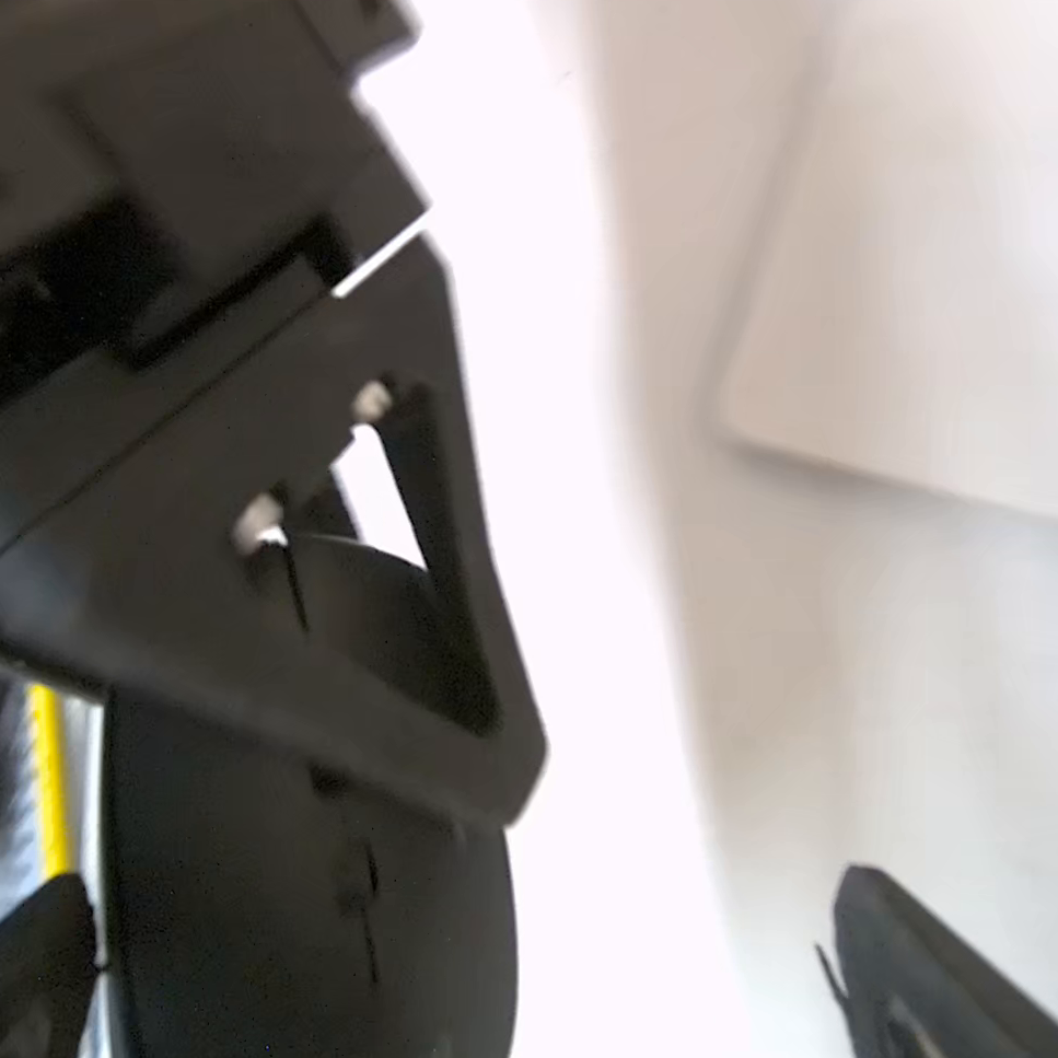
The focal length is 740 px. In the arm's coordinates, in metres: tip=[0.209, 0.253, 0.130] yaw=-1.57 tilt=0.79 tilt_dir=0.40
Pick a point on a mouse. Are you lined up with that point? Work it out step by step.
Mouse: pixel (294, 941)
Going straight down, the gripper lands at: (498, 894)
Error right in the image ≈ -0.021 m
Error up in the image ≈ -0.002 m
Image right, in the arm's axes = (cos(yaw), sin(yaw)) = (cos(-1.57), sin(-1.57)) = (0.001, -1.000)
Image up, in the arm's axes = (-sin(yaw), cos(yaw)) = (1.000, 0.001)
Move = error right × image right + error up × image up = -0.021 × (0.001, -1.000) + (-0.002) × (1.000, 0.001) = (-0.002, 0.021) m
Target = tip + move = (0.209, 0.253) + (-0.002, 0.021) = (0.207, 0.274) m
Length of the move = √((-0.002)² + 0.021²) = 0.021 m
Lined up (within 0.02 m)? 0.021 ≥ 0.02, so no
